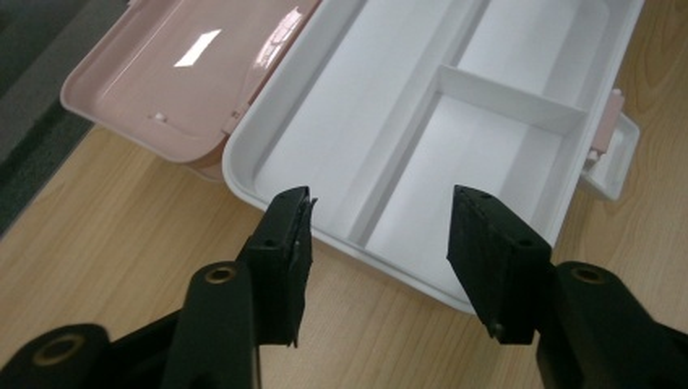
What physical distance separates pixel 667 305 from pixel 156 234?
1.316ft

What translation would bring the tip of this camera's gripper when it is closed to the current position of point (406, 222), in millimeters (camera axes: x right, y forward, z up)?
(24, 75, -8)

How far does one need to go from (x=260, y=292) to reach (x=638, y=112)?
35.3cm

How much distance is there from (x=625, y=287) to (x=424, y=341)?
21.5 cm

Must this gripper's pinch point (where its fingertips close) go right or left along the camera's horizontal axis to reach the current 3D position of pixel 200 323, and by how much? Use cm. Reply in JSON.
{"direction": "left", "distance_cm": 3.3}

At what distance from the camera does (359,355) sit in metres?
0.260

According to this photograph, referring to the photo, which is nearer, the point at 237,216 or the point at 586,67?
the point at 586,67

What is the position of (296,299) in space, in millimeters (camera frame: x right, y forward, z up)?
(-11, 80, -24)

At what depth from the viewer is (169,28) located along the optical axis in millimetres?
282

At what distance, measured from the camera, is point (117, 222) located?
1.060 ft

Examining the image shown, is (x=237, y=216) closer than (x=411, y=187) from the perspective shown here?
No

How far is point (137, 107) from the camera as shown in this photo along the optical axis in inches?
10.10

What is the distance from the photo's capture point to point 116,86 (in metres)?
0.269

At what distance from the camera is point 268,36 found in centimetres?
25.3

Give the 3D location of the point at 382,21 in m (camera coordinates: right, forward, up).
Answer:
(0.025, 0.230, 0.113)

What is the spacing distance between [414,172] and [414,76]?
62 millimetres

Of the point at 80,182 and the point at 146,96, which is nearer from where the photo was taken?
the point at 146,96

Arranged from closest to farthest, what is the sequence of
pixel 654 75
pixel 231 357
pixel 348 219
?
pixel 231 357
pixel 348 219
pixel 654 75

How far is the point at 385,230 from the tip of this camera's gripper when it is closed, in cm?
7.6

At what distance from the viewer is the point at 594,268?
6.7 cm

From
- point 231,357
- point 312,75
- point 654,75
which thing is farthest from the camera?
point 654,75

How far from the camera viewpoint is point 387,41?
0.224 metres

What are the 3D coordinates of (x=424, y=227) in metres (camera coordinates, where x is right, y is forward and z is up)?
(0.042, 0.187, -0.017)

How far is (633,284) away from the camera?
25.0 cm

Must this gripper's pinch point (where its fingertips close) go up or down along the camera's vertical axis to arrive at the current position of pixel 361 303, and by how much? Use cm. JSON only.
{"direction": "down", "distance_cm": 7.7}

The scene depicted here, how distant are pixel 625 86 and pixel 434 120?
0.217m

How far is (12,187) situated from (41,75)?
0.417m
